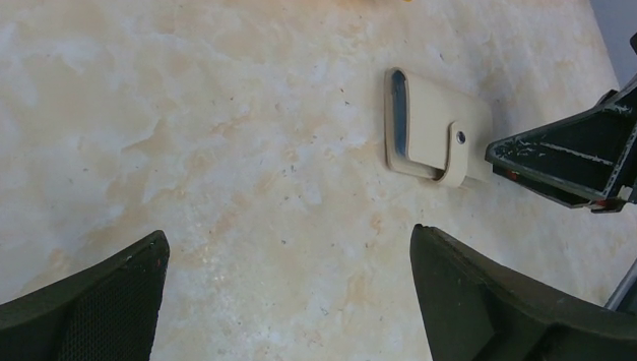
Could you estimate how far point (x=635, y=263) is from the camera?
A) 35.1 cm
B) 54.7 cm
=> B)
Could you estimate how far point (x=537, y=164) is from the camera?
A) 32.6 cm
B) 9.6 cm
C) 21.7 cm
D) 14.4 cm
=> A)
Could you estimate how far point (x=394, y=243) is from the camera?
A) 45.9 cm
B) 30.9 cm
C) 20.7 cm
D) 68.4 cm
=> B)
Could you estimate how far point (x=391, y=175) is from the camera?
A) 31.9 cm
B) 51.7 cm
=> A)
